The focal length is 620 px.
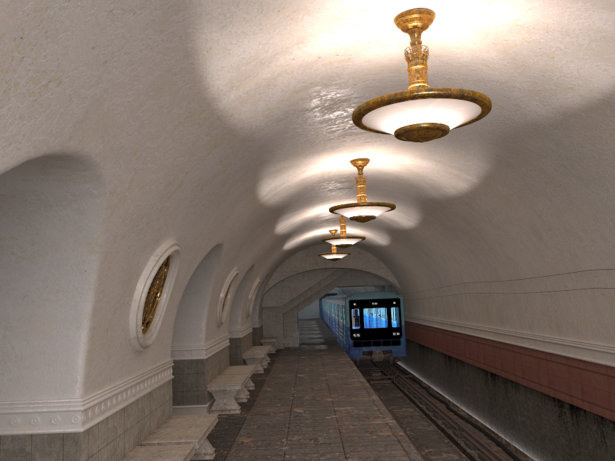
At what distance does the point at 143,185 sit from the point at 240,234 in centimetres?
581

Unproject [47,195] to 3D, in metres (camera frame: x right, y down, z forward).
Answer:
(-1.82, -0.25, 4.32)

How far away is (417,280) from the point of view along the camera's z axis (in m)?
19.5

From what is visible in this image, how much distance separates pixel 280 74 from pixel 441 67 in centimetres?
156

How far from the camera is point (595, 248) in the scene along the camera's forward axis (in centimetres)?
745

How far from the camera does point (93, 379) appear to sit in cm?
521

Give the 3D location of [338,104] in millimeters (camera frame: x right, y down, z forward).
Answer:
(326, -1320, 6480)

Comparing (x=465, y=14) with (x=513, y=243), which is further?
(x=513, y=243)

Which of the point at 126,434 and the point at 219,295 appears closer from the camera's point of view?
the point at 126,434

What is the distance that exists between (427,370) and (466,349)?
5949 millimetres

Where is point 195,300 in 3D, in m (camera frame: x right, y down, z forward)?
(-1.97, 1.23, 10.90)

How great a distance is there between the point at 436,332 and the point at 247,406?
8.26 m

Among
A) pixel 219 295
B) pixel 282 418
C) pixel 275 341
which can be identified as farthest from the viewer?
pixel 275 341

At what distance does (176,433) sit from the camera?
6.99 meters

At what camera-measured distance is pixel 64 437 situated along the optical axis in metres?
4.91

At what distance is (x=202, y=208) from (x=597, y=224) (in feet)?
14.8

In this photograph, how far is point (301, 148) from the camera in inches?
310

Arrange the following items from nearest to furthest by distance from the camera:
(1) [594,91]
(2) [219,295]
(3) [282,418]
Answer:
(1) [594,91] → (3) [282,418] → (2) [219,295]

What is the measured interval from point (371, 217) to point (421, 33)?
4.75 metres

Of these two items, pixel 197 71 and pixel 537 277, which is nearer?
pixel 197 71

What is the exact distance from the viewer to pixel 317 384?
14.2 metres

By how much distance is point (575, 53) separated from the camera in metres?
4.76

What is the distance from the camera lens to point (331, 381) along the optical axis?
14674 millimetres
